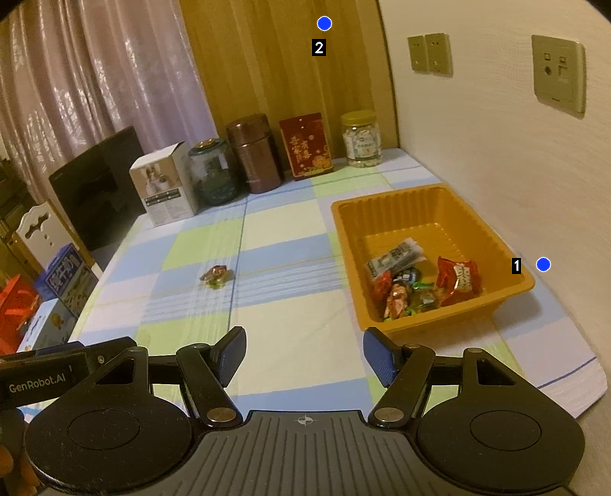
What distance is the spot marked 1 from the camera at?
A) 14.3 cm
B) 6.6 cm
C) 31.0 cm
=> C
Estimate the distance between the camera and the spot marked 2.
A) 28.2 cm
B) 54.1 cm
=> B
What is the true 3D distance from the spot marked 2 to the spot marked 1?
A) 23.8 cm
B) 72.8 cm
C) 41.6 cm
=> B
